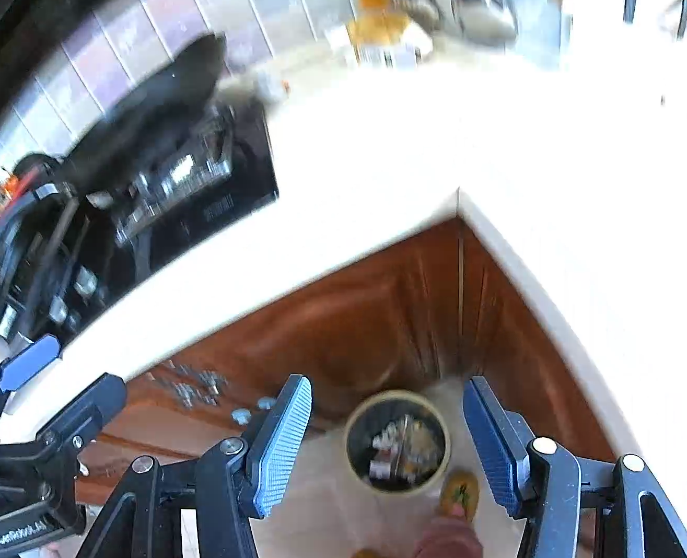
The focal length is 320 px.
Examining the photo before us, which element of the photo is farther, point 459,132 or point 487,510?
point 487,510

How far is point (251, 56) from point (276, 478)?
839 millimetres

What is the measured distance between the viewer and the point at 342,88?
53.1 cm

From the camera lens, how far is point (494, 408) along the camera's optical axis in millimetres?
82

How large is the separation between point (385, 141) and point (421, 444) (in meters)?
0.76

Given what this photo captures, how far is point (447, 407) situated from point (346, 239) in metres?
0.75

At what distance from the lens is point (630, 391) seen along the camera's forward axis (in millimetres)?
157

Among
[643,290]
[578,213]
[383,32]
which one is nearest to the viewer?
[643,290]

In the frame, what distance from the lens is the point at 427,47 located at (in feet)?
1.49

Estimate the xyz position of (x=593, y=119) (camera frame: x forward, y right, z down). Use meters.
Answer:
(0.310, 0.337, -0.235)

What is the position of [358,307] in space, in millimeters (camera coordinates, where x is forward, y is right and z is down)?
(439, 20, 39)

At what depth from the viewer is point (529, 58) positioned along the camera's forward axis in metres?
0.31

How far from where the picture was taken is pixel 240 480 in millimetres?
65

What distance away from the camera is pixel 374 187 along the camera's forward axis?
34.4 cm

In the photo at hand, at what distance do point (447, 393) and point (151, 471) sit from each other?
0.94 meters

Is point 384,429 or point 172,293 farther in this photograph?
point 384,429

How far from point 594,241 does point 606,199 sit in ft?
0.22

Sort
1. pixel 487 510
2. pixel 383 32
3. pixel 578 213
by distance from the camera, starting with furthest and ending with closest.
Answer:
pixel 487 510
pixel 383 32
pixel 578 213

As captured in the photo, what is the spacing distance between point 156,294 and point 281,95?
1.374ft

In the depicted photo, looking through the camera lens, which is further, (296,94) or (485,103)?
(296,94)

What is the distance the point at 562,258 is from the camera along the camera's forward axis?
0.762 feet

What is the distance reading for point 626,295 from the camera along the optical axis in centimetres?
19.3

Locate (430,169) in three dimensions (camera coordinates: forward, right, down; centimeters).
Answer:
(33.5, 9.3, -12.2)
